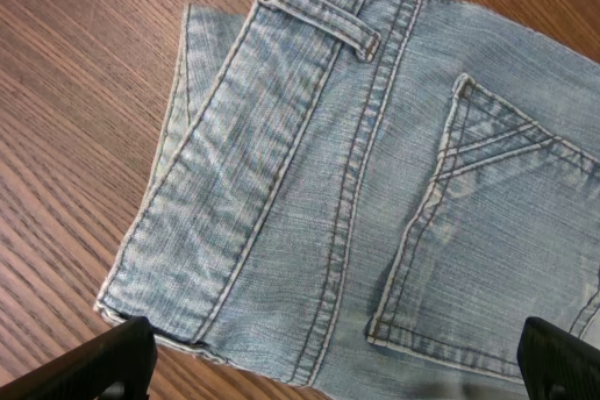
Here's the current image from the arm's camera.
<question>How far in front of the end effector tip, along its axis, is the denim?
a) 16.8 cm b) 23.9 cm c) 11.8 cm</question>
<answer>c</answer>
<question>Does the denim appear on the right-hand side relative to the gripper?
a) No b) Yes</question>
<answer>b</answer>
